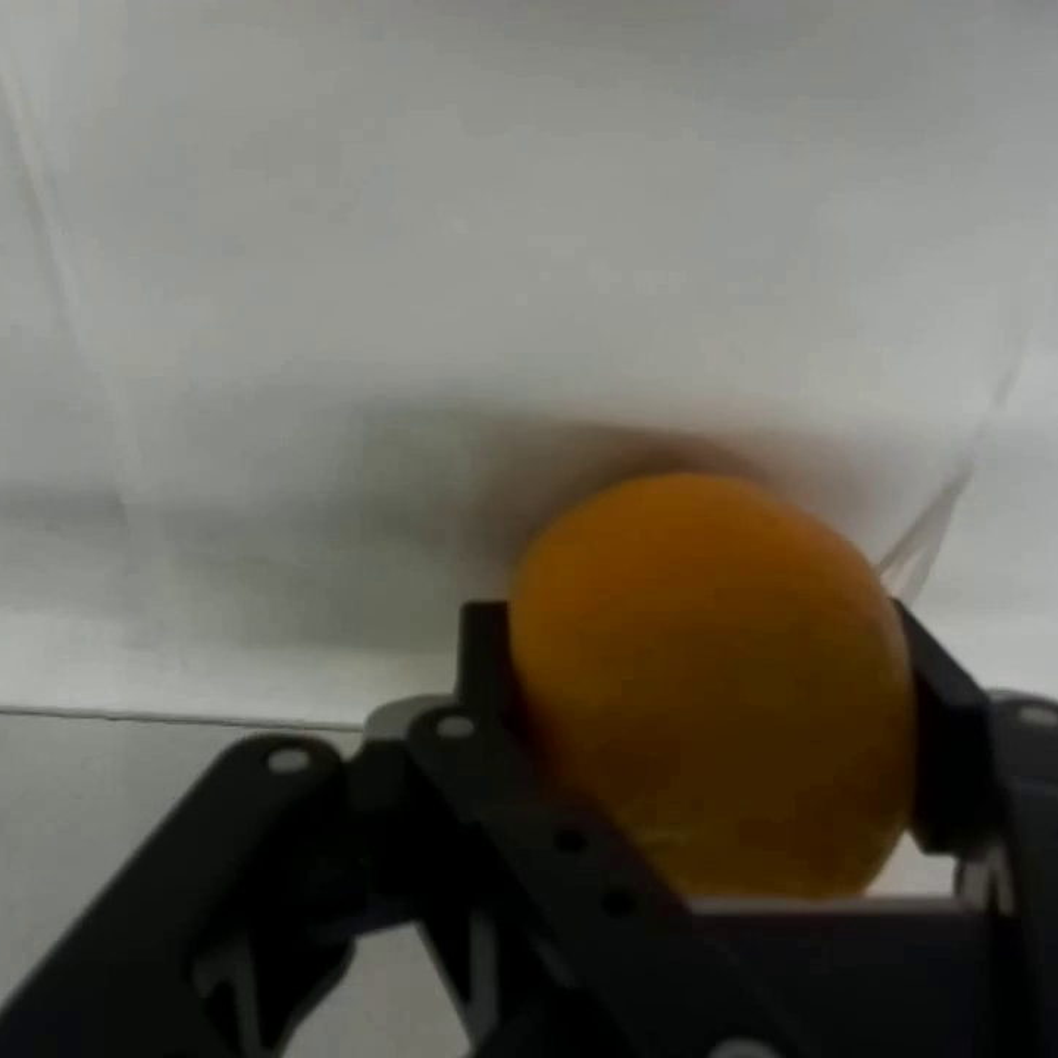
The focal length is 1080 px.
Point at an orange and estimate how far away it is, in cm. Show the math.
Location: (714, 660)
Edge pixels: (522, 685), (911, 685)
Size in the image = 911 - 522 = 389 px
Real size ≈ 4.9 cm
Depth = focal length × real size / size in the image = 1080 × 4.9 / 389 = 13.6 cm
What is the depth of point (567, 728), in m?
0.135
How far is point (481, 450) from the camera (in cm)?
15.9
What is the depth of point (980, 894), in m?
0.105
